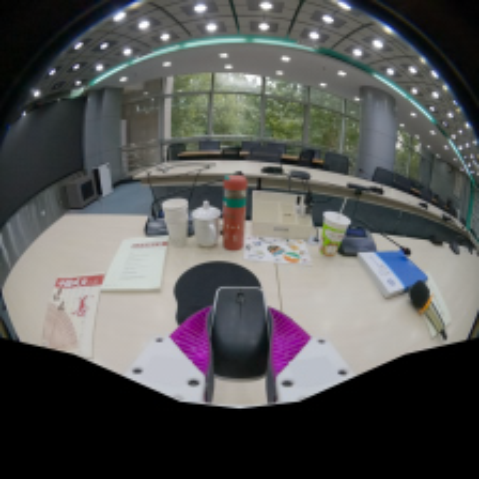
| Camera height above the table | 33.5cm |
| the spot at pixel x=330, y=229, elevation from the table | 10.4cm |
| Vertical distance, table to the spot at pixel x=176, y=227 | 7.4cm |
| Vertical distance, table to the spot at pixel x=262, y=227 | 3.6cm |
